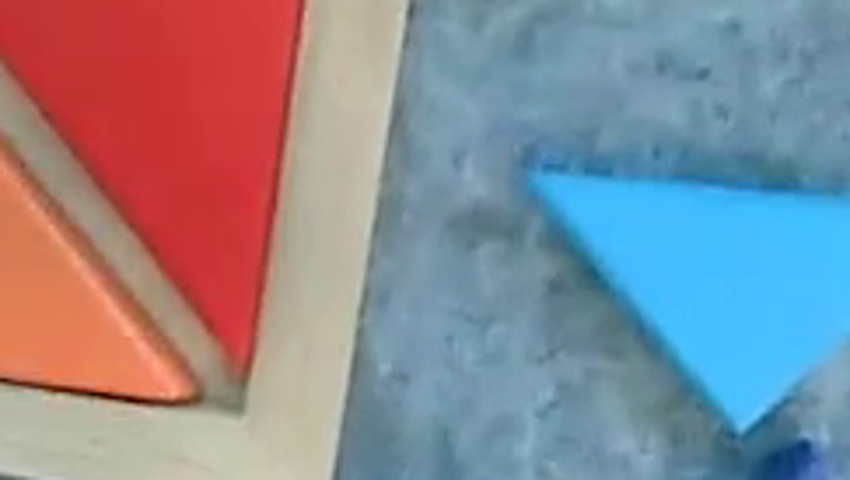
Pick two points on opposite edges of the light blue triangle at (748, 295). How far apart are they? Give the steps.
Real size ≈ 2.5 cm
Edges: (737, 429), (758, 188)
Apparent size = √((758 - 737)² + (429 - 188)²) = 242 px
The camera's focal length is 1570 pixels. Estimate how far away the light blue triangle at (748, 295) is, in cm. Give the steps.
Distance from the camera = focal length · real size / apparent size = 1570 · 2.5 / 242 = 16.2 cm
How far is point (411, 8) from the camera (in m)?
0.163
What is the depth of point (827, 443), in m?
0.171
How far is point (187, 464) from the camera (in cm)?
16.0
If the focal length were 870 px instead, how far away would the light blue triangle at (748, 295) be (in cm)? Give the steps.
Distance from the camera = focal length · real size / apparent size = 870 · 2.5 / 242 = 9.0 cm
